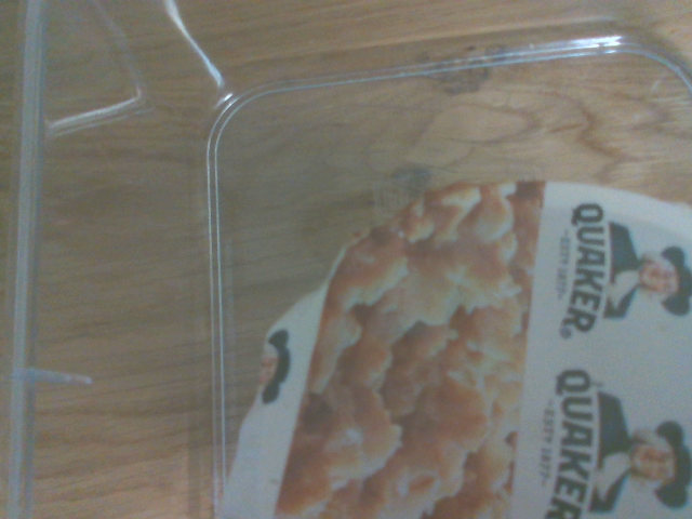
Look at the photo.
* **the wooden table located at [97, 269] z distance from camera:** 0.200 metres.
* **distance camera to the spot at pixel [187, 305]:** 0.196 metres.
* **the spot at pixel [315, 175] camera depth:** 0.202 metres.
